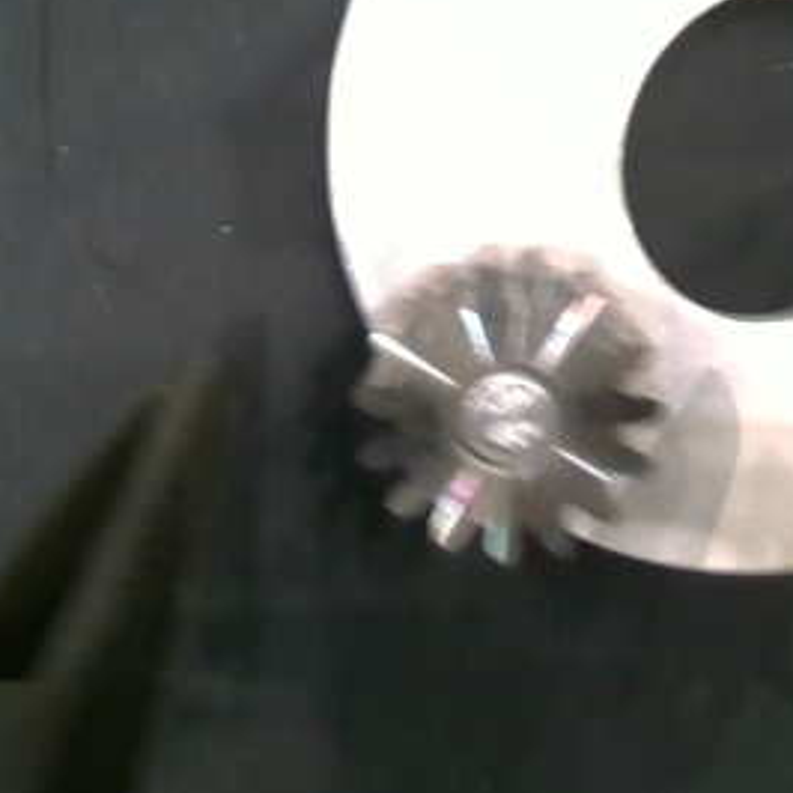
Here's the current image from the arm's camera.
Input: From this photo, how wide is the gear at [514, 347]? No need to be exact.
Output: ~37 mm
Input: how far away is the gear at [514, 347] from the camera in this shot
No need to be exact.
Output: ~129 mm
